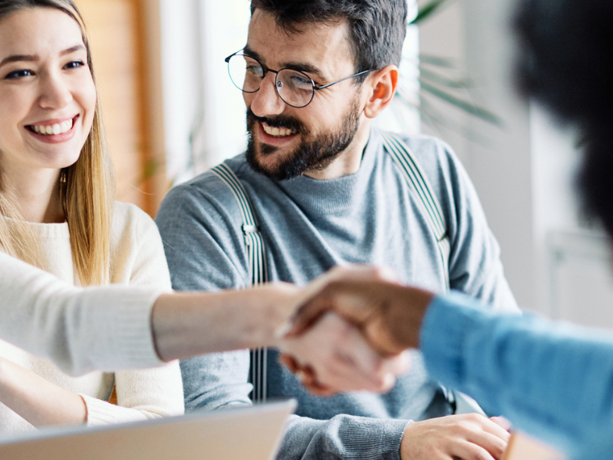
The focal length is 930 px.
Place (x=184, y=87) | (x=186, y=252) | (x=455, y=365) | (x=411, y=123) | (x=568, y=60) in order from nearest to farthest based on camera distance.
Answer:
(x=568, y=60) → (x=455, y=365) → (x=186, y=252) → (x=411, y=123) → (x=184, y=87)

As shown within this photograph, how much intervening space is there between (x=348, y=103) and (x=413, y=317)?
3.38ft

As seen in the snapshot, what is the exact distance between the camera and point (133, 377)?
4.56 feet

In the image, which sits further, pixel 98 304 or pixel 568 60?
pixel 98 304

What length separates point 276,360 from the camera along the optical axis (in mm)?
1630

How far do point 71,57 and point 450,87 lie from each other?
3.95ft

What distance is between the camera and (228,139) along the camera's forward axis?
179 inches

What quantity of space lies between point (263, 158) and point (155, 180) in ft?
10.7

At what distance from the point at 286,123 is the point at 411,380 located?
527 millimetres

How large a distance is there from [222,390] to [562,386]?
913 mm

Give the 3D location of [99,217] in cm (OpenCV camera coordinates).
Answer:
(-33, -2, 144)

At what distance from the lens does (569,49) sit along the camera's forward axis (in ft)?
1.96

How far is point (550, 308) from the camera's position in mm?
2510

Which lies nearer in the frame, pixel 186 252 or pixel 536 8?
pixel 536 8

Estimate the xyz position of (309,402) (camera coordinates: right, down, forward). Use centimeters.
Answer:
(0, 30, 163)

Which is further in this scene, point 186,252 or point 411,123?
point 411,123

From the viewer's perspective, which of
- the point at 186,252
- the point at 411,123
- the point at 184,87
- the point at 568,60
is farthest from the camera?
the point at 184,87

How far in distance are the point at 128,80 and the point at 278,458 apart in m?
3.89

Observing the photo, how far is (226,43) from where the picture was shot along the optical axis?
4592mm

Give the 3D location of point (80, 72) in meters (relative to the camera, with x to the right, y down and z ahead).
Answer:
(-0.35, -0.25, 1.43)

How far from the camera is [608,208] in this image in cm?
60

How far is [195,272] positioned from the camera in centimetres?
157

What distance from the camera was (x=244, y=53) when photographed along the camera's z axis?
5.78ft
